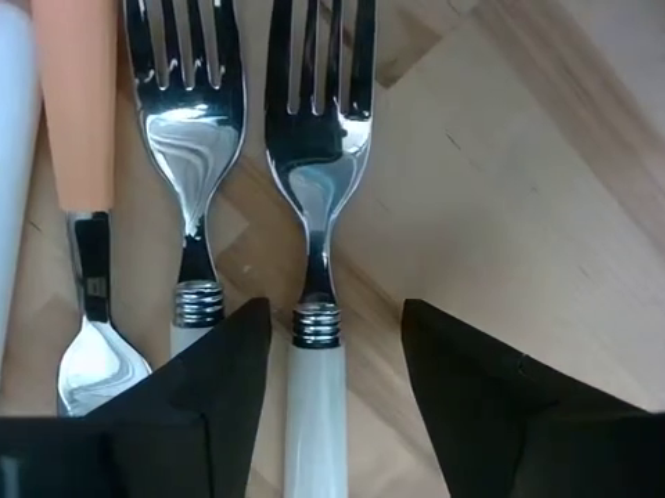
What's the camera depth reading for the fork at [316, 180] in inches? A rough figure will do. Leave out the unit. 4
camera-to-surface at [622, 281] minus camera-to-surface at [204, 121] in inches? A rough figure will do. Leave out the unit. 1
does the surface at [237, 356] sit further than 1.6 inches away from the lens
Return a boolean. True
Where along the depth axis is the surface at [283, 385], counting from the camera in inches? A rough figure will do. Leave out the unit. 4
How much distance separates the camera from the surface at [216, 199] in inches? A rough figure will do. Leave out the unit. 4
